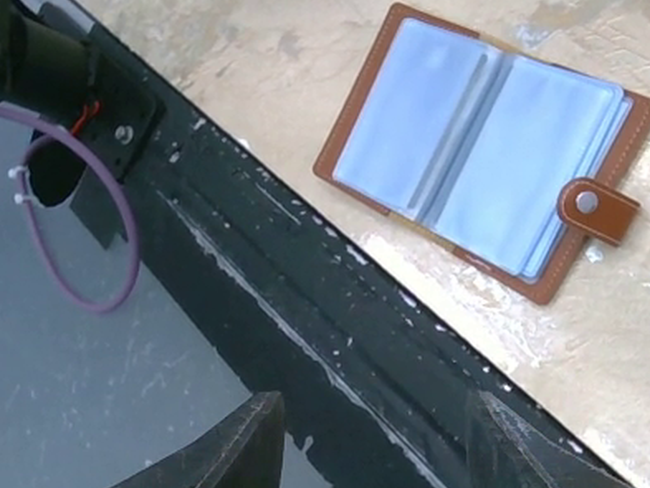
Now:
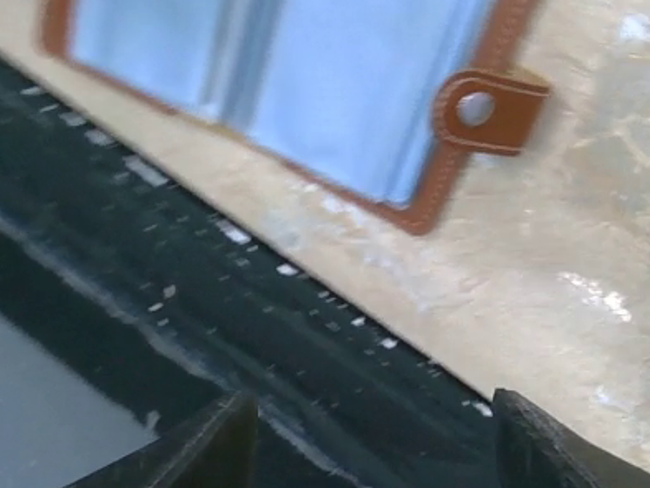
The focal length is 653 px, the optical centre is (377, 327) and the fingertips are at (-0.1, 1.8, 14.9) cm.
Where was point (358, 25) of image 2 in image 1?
[519, 160]
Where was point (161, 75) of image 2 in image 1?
[386, 188]
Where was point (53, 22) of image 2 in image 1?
[326, 157]
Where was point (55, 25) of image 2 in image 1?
[327, 159]
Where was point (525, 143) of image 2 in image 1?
[621, 241]
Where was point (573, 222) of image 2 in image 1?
out of view
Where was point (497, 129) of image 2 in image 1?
[601, 220]
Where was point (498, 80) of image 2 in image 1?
[603, 187]
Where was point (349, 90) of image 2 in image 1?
[507, 200]
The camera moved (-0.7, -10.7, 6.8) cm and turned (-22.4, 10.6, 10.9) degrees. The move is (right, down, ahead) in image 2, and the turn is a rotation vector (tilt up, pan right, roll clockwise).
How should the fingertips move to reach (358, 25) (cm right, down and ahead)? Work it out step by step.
In image 1: (519, 160)
Lens distortion: small
Corrected for the turn = (519, 160) rotated by (22.4, -10.6, -10.9) degrees = (344, -171)
Disparity in y = -171 - 25 = -196 px
Pixels from centre = -171 - 327 = -498 px
Depth = (focal length * move down - pixels from centre * move ahead) / disparity = (653 * (-10.7) - (-498) * 6.8) / (-196) = (-6987.1 - (-3386.4)) / (-196) = -3600.7 / (-196) = 18.4 cm
Right of the camera = (x - centre x) * depth / focal length = (358 - 377) * 18.4 / 653 = -0.5 cm
Down from the camera = (y - centre y) * depth / focal length = (25 - 327) * 18.4 / 653 = -8.5 cm
From the fingertips = (right, down, depth) - fingertips = (-0.5, -8.5, 18.4) - (-0.1, 1.8, 14.9) = (-0.4, -10.3, 3.5) cm
Would closing now pinch that exact spot? no
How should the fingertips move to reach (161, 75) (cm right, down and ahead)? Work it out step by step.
In image 1: (386, 188)
Lens distortion: small
Corrected for the turn = (386, 188) rotated by (22.4, -10.6, -10.9) degrees = (193, -112)
Disparity in y = -112 - 75 = -187 px
Pixels from centre = -112 - 327 = -439 px
Depth = (focal length * move down - pixels from centre * move ahead) / disparity = (653 * (-10.7) - (-439) * 6.8) / (-187) = (-6987.1 - (-2985.2)) / (-187) = -4001.9 / (-187) = 21.4 cm
Right of the camera = (x - centre x) * depth / focal length = (161 - 377) * 21.4 / 653 = -7.1 cm
Down from the camera = (y - centre y) * depth / focal length = (75 - 327) * 21.4 / 653 = -8.3 cm
From the fingertips = (right, down, depth) - fingertips = (-7.1, -8.3, 21.4) - (-0.1, 1.8, 14.9) = (-7.0, -10.1, 6.5) cm
Would closing now pinch that exact spot? no
